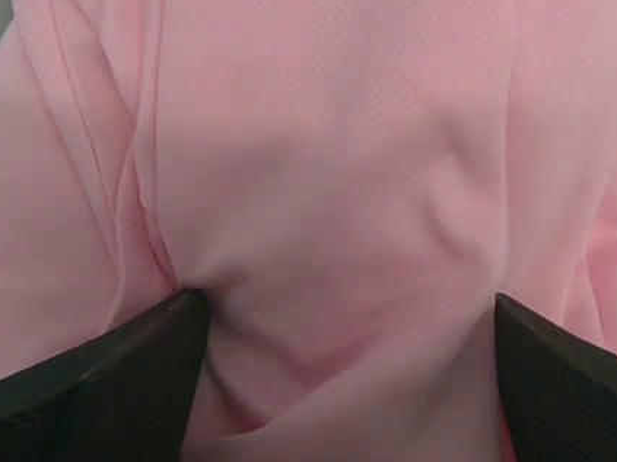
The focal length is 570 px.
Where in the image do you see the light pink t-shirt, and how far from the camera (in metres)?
(330,143), 0.119 metres

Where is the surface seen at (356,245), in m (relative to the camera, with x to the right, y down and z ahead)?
(0.010, 0.003, 0.123)

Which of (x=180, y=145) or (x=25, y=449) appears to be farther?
(x=180, y=145)

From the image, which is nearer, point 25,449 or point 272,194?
point 25,449

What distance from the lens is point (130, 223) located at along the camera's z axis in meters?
0.13

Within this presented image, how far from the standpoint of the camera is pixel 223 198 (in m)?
0.12

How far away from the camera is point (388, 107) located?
0.384 feet

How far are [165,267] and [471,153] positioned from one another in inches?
2.93

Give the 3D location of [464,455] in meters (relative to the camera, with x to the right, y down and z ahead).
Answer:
(0.035, 0.050, 0.124)

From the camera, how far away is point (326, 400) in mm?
123

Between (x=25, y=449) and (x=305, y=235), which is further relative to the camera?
(x=305, y=235)

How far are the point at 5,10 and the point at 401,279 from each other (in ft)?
0.45

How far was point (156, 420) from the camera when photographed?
4.57 inches

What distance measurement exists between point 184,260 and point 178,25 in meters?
0.05

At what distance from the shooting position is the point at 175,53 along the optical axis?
0.403 feet

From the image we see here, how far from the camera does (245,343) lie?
0.14 m

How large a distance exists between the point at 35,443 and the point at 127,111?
0.261ft

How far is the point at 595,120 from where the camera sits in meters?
0.13
